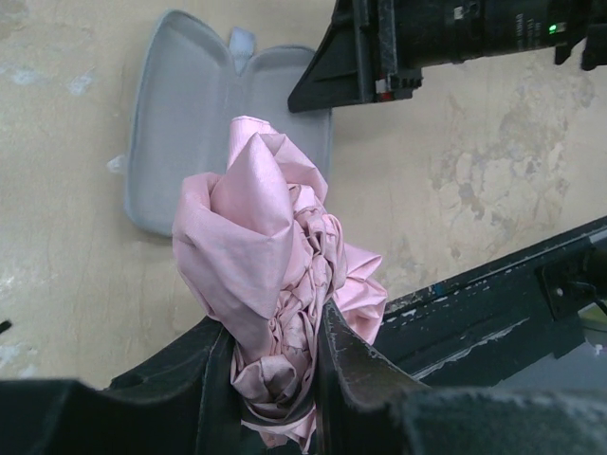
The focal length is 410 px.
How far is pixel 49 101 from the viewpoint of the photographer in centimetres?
30.9

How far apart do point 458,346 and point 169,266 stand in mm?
311

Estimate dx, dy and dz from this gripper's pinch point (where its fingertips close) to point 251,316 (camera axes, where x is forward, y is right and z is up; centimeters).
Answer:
(-5.1, -0.5, 0.4)

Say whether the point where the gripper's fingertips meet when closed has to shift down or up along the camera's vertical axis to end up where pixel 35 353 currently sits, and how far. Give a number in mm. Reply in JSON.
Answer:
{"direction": "down", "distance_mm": 63}

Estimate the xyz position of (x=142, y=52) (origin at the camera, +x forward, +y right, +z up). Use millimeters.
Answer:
(344, -136, 148)

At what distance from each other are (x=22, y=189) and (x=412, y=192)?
1.175ft

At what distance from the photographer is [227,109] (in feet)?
1.214

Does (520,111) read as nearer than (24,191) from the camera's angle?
No

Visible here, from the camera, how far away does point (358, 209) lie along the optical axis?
416 millimetres

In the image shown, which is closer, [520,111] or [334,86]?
[334,86]

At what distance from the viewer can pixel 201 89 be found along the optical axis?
362mm

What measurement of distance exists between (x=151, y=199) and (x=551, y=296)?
1.581ft

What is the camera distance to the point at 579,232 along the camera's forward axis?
56.7 cm

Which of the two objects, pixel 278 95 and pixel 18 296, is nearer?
pixel 18 296

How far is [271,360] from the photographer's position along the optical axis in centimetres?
9.0

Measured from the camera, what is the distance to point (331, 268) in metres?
0.129

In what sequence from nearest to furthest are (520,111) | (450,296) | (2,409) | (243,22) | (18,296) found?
1. (2,409)
2. (18,296)
3. (243,22)
4. (450,296)
5. (520,111)

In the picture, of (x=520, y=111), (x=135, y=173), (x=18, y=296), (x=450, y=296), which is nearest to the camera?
(x=18, y=296)

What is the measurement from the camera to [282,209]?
3.77 inches

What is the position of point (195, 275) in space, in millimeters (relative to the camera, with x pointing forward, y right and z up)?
(102, -27, -12)

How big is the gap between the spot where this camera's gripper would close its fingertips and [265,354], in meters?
0.062

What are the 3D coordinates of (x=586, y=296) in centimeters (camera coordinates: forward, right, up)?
(53.0, 37.1, -9.0)

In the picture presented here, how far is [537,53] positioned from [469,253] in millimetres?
335

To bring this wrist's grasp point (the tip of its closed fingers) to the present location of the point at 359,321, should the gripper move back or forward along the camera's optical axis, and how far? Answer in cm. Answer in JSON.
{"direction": "forward", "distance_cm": 5.5}

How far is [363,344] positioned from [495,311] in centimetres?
43.9

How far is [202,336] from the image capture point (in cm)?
9.5

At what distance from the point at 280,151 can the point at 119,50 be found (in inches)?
10.92
